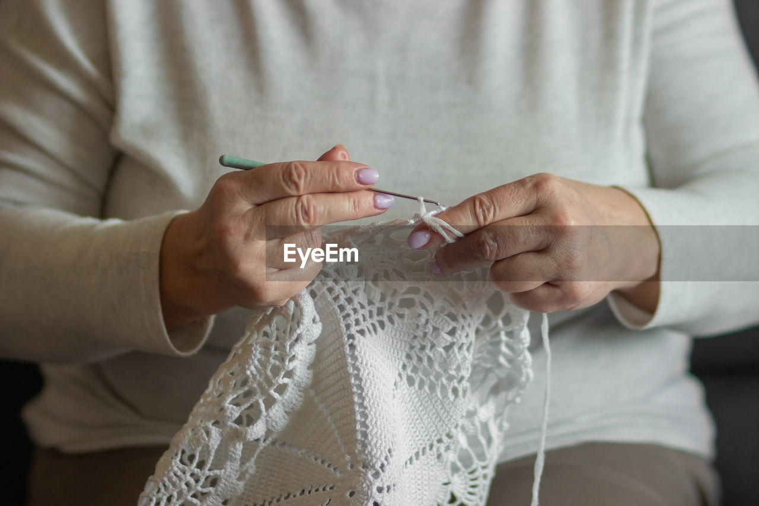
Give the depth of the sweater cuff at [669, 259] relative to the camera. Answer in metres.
0.451 metres.
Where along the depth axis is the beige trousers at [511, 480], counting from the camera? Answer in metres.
0.483 metres.
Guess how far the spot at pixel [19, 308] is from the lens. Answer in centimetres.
46.4 centimetres.
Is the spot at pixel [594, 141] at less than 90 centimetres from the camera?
Yep.
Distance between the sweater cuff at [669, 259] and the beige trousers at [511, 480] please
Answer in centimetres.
16.4 centimetres.
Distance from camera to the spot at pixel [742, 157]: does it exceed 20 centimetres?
Yep.
